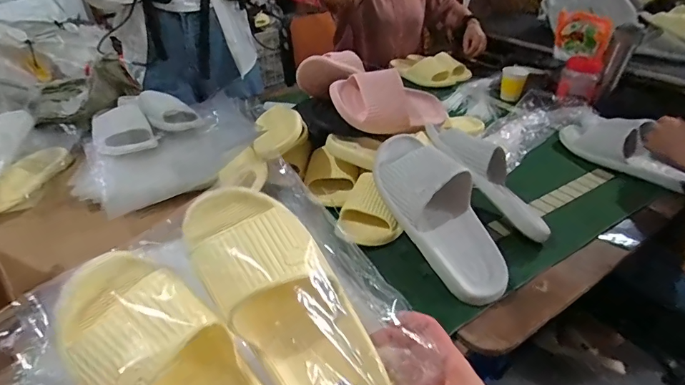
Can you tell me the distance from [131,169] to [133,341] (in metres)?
0.567

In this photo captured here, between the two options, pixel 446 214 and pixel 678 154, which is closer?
pixel 446 214

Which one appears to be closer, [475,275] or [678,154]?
[475,275]

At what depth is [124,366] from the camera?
0.300 meters

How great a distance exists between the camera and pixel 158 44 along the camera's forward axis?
3.556ft

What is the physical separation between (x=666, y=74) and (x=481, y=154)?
94.4 cm

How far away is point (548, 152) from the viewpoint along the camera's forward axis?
1.029 metres

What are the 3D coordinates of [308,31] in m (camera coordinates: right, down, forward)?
(-0.140, -0.666, 1.704)

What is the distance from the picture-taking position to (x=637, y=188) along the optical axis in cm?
90.3

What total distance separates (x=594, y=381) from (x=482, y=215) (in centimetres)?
87.9

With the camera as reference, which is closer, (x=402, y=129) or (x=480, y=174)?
(x=480, y=174)

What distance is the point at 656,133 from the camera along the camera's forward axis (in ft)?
2.950

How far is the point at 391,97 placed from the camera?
0.732 metres

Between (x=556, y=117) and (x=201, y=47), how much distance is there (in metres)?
0.971

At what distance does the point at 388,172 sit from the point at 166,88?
802 mm

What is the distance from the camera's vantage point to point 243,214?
411 millimetres

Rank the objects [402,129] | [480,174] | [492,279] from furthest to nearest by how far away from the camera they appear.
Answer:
[402,129]
[480,174]
[492,279]

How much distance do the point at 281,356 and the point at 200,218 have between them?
0.154 m

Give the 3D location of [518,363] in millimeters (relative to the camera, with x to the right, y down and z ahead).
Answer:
(575, 559, 1352)

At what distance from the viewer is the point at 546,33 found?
5.468 ft

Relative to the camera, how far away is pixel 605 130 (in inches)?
40.72

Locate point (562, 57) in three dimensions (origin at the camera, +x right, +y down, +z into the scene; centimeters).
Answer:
(69.8, -42.8, 131.0)

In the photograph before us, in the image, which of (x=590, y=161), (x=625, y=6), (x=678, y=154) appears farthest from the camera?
(x=625, y=6)
